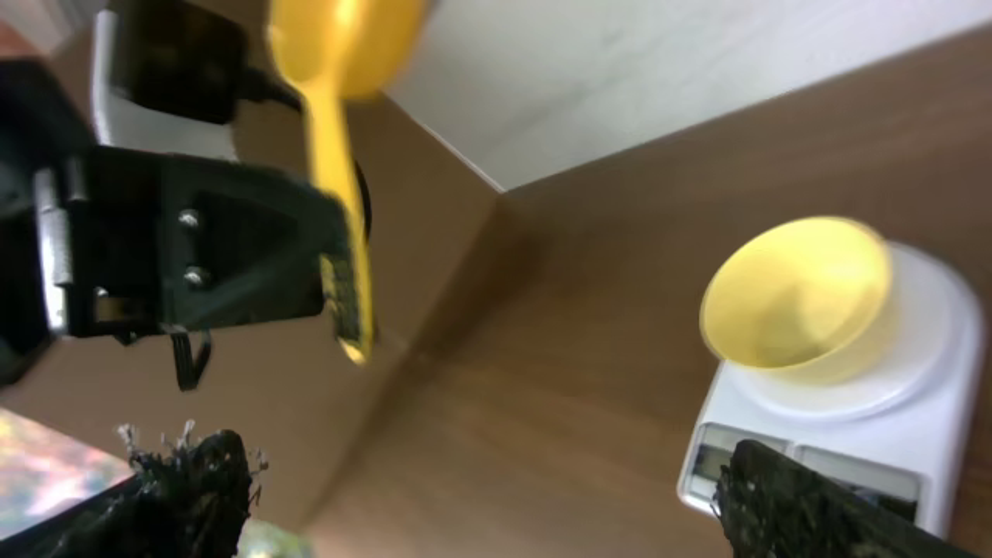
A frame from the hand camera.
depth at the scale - 29.8 centimetres
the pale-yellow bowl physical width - 11.5 centimetres
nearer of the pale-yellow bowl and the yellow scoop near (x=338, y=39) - the yellow scoop
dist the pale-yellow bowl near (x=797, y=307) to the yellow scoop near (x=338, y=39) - 34.9 centimetres
